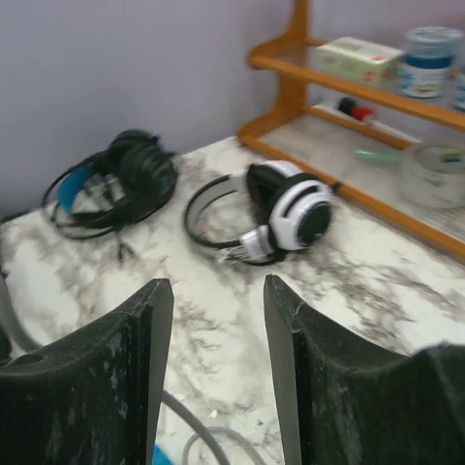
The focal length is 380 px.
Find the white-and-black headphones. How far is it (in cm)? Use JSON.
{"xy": [291, 201], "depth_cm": 46.7}
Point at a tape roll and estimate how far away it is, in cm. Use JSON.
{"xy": [442, 173], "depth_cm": 52.1}
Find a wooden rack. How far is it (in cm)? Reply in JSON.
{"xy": [267, 53], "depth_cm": 67.6}
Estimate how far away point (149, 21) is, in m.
0.644
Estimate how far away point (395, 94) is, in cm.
50.7
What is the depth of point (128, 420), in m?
0.100
